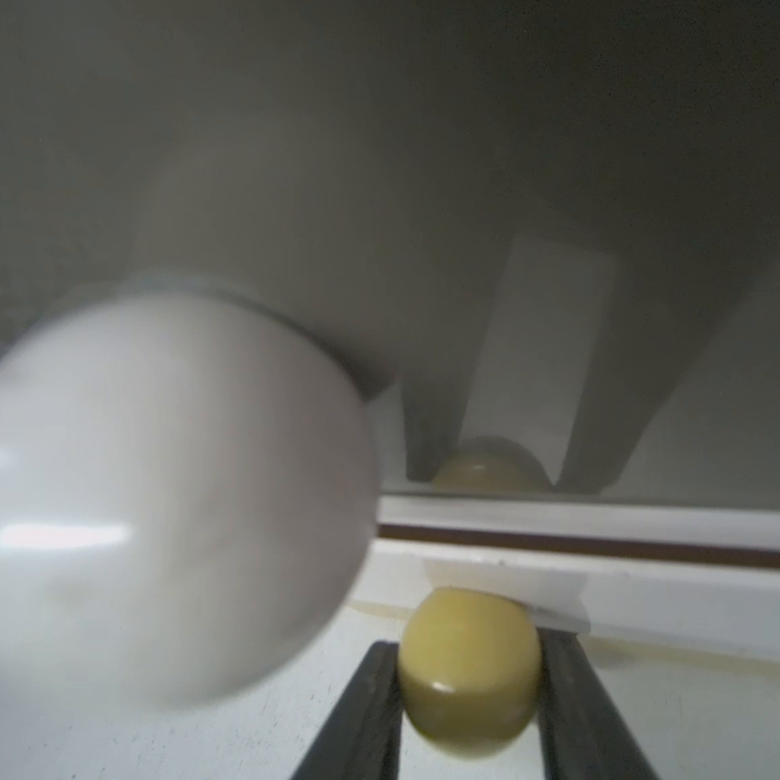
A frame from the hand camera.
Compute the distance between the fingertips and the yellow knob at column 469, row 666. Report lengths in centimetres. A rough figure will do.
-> 2 cm
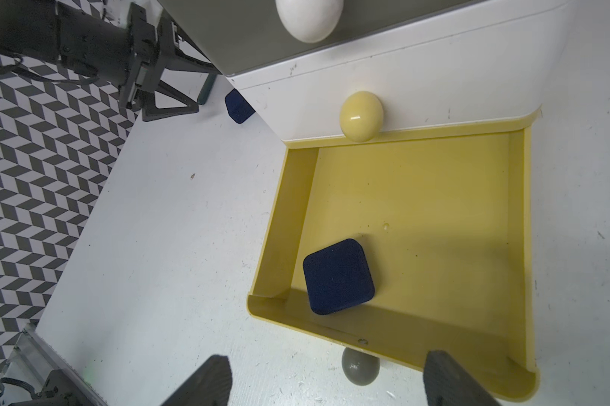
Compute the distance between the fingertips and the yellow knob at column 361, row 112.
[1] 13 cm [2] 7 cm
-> [1] 13 cm
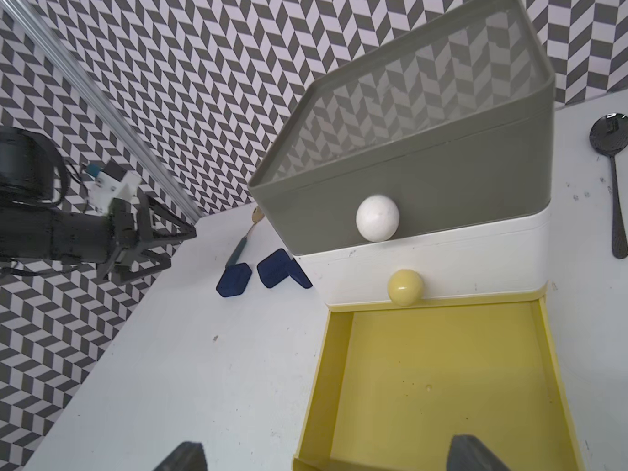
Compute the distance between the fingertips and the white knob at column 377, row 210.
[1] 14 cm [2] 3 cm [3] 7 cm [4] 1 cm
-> [1] 14 cm
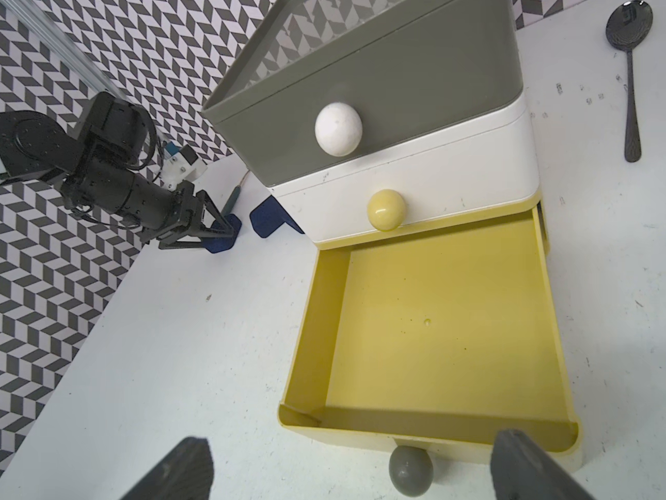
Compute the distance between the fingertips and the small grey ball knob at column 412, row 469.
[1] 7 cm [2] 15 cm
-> [2] 15 cm
